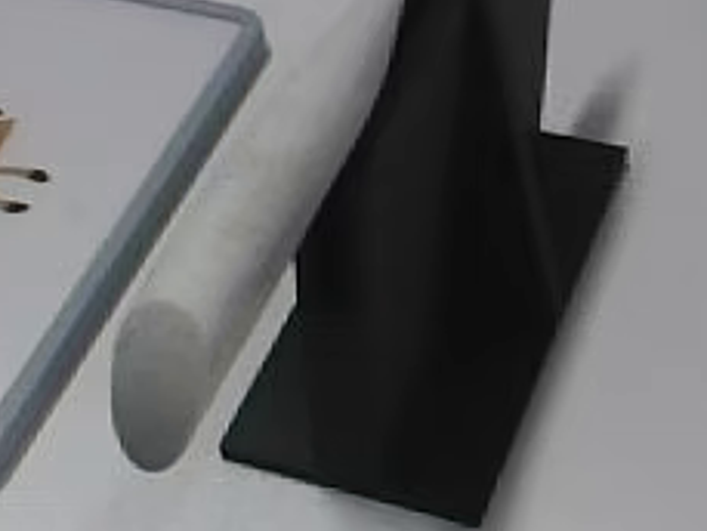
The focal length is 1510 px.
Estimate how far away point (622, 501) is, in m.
0.41
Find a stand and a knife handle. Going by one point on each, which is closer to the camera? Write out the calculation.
Stand: pixel (443, 260), depth ≈ 40.9 cm
Knife handle: pixel (245, 226), depth ≈ 27.5 cm
Depths: 27.5 < 40.9
Closer to the camera: knife handle
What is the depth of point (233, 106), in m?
0.52
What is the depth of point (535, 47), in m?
0.45
